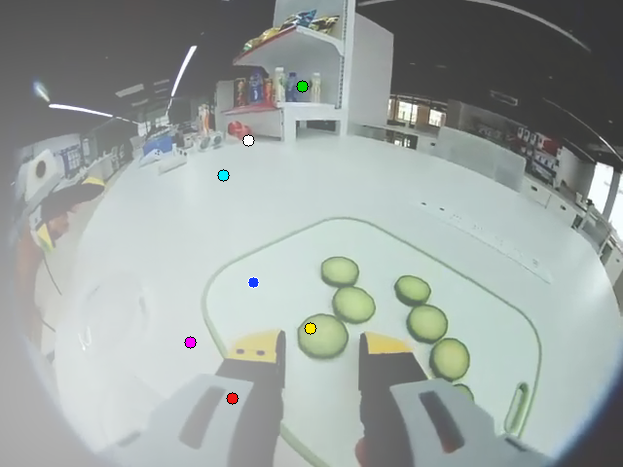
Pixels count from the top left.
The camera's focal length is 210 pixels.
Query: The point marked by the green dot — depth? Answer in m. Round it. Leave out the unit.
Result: 0.92
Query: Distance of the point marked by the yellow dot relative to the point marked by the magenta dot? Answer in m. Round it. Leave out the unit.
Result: 0.09
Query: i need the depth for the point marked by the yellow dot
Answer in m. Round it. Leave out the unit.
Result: 0.13
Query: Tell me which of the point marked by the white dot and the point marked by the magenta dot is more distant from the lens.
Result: point marked by the white dot
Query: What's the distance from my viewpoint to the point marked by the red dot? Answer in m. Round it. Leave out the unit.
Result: 0.05
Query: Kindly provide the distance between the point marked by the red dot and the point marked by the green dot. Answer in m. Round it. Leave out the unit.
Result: 1.24
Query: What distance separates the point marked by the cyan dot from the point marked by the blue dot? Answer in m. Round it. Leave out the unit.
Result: 0.34
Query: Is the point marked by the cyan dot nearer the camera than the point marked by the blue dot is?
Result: no
